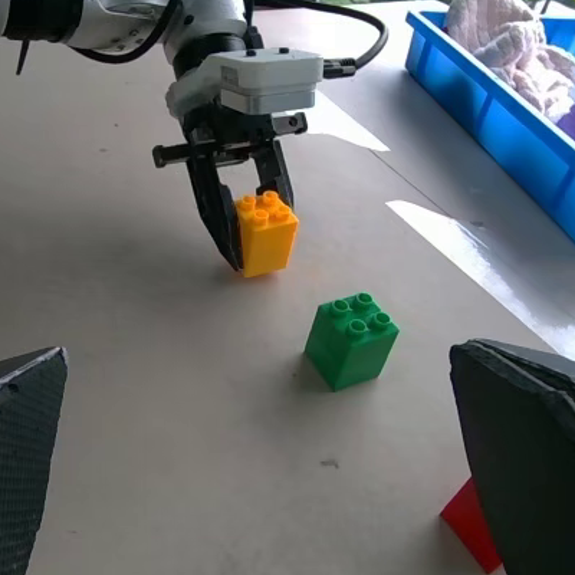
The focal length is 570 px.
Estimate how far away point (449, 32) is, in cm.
57.5
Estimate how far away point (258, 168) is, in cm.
36.2
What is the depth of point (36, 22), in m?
0.305
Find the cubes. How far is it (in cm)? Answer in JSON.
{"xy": [350, 341], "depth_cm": 27.5}
